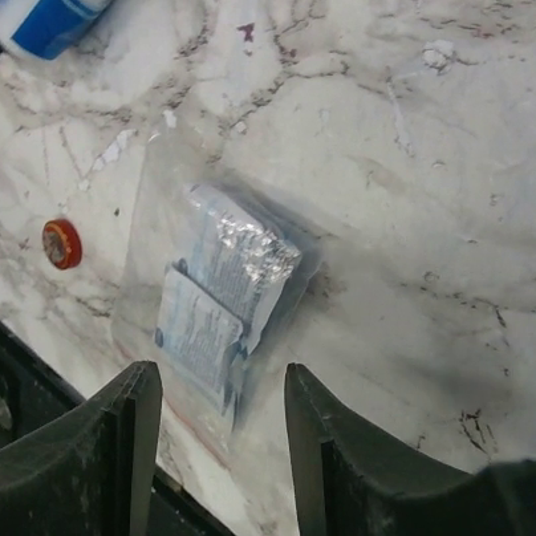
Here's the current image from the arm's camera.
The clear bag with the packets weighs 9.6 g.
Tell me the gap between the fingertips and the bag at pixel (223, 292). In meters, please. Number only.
0.043
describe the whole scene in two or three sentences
A dark two-fingered gripper points down at a clear plastic bag holding pale printed packets on a white marbled surface. A small round red cap lies to the left, and part of a blue and white object shows at the top left. The surface ends at the lower left, with something dark beyond it.
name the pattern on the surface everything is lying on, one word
Marble
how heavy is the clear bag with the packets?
9.6 g
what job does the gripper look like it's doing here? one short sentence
It looks like it's reaching down to pick something up off the marbled surface.
